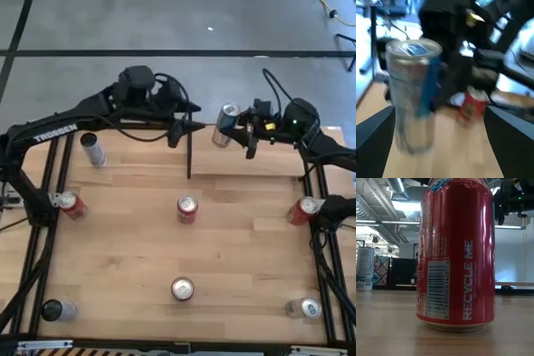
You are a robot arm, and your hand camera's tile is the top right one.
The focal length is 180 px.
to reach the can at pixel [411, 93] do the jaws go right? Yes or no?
No.
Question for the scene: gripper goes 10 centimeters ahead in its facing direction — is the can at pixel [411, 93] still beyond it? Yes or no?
No.
